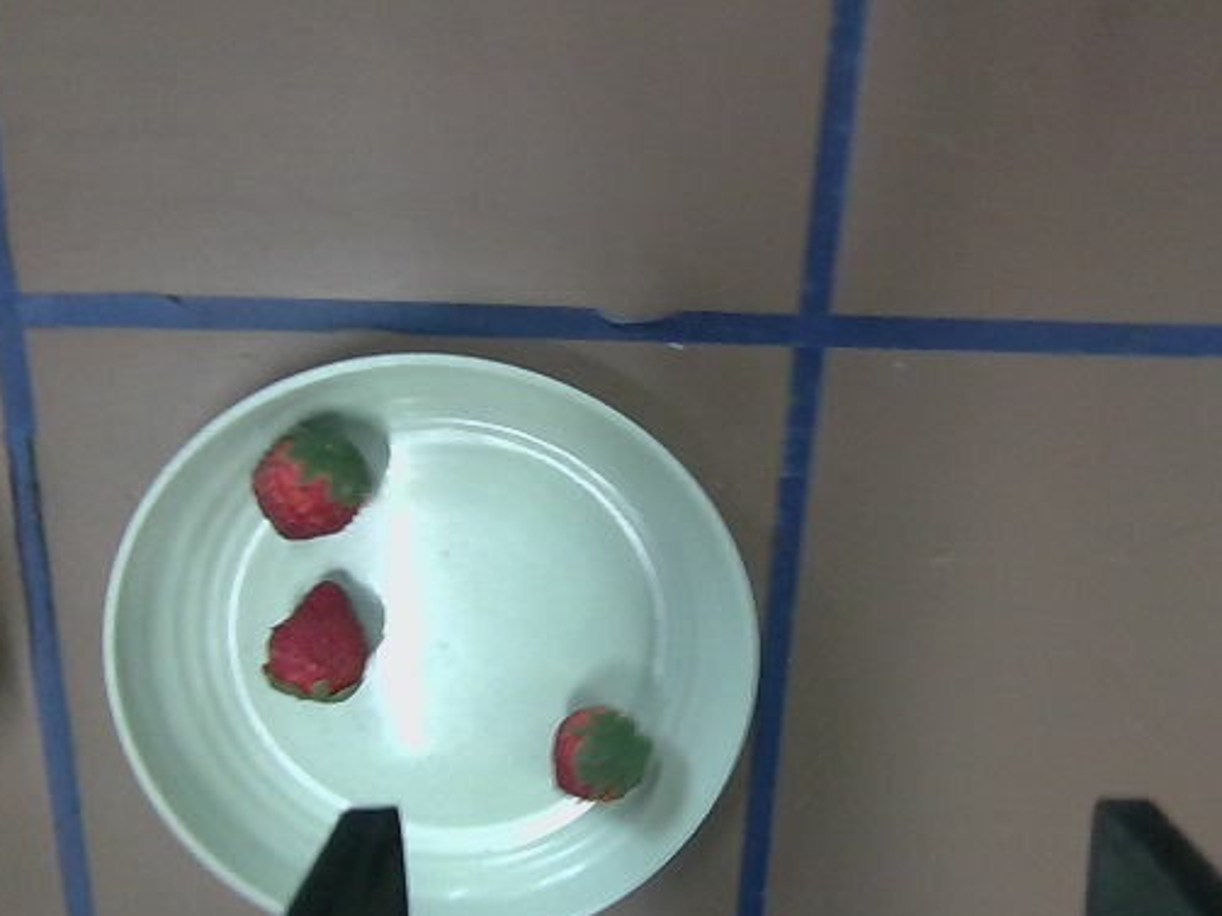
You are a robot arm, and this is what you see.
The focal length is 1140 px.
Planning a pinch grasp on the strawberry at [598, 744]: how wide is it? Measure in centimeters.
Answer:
Roughly 3.1 centimeters.
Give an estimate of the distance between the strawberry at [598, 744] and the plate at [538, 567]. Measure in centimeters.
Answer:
About 5.8 centimeters, straight-line.
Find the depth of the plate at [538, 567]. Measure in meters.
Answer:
0.354 meters or so.
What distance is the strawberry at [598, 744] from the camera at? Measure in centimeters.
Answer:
The depth is 35.1 centimeters.
